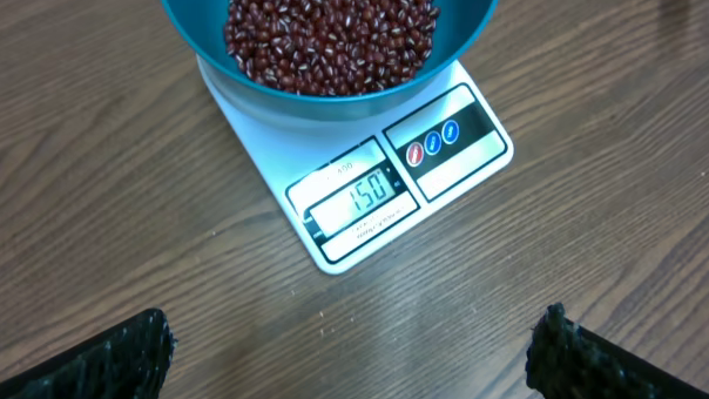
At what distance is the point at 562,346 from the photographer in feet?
0.278

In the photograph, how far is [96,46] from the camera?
0.278 metres

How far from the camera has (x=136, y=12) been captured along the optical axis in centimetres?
28.4

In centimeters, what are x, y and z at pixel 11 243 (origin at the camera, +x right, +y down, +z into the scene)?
(-22.2, 2.8, 24.6)

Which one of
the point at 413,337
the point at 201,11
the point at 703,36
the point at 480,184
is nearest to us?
the point at 201,11

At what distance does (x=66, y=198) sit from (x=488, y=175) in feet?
0.920

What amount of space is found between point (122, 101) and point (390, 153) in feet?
0.632

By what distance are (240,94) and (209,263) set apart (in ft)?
0.361

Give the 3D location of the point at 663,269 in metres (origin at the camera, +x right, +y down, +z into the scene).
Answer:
(0.209, 0.047, 0.253)

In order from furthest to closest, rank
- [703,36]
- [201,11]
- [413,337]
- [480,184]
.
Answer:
[703,36] → [480,184] → [413,337] → [201,11]

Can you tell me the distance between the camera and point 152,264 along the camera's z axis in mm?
245

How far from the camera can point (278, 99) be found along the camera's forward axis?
170mm

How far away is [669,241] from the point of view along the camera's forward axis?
0.257 m

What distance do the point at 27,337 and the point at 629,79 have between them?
0.448 metres

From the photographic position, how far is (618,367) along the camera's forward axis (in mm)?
68

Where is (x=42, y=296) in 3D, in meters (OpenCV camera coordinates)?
(-0.196, 0.061, 0.240)

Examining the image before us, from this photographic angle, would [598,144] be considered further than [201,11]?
Yes

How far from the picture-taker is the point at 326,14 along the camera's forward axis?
0.719 feet

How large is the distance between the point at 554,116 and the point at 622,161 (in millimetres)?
57

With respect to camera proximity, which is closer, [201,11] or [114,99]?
[201,11]

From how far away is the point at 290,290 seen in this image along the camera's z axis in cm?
24.4

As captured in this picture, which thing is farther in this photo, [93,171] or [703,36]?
[703,36]

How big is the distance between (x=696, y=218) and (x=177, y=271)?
354 millimetres
